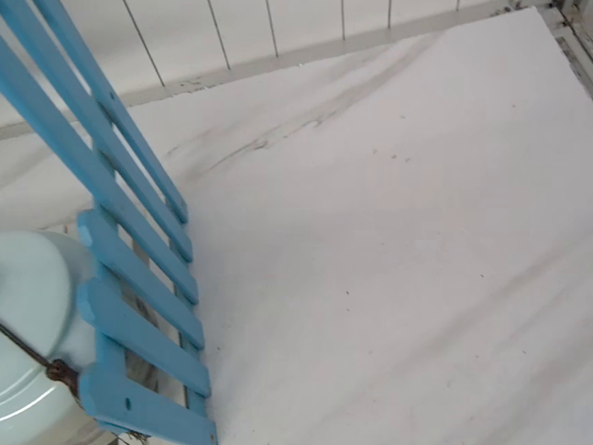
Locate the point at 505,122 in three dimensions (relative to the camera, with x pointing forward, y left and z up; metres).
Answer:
(0.431, -0.192, 0.085)

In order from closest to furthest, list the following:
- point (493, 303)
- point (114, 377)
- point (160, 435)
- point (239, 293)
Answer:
1. point (114, 377)
2. point (160, 435)
3. point (493, 303)
4. point (239, 293)

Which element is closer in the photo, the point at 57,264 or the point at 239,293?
the point at 57,264

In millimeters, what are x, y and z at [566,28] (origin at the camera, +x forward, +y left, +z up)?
(503, -288, 192)

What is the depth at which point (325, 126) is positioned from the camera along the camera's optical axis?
455 mm

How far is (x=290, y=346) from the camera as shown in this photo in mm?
353

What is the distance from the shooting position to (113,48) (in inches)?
19.46

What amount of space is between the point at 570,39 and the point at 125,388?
0.529 meters

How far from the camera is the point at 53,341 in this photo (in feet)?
0.776

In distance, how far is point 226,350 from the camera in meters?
0.358

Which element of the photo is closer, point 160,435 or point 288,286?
point 160,435

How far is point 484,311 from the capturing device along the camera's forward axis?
347 mm

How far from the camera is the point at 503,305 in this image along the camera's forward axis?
34.8cm

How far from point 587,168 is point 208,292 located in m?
0.338

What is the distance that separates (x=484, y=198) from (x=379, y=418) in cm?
19.5

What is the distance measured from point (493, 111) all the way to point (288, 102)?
7.81 inches

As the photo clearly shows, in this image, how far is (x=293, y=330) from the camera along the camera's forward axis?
359mm

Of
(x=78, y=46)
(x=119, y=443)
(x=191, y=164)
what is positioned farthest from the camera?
(x=191, y=164)

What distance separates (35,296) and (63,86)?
10.5 cm

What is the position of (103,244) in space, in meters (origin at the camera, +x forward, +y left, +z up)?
(0.235, 0.099, -0.011)

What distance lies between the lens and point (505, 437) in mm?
304

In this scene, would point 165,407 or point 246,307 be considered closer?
point 165,407

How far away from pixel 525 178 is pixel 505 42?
155mm
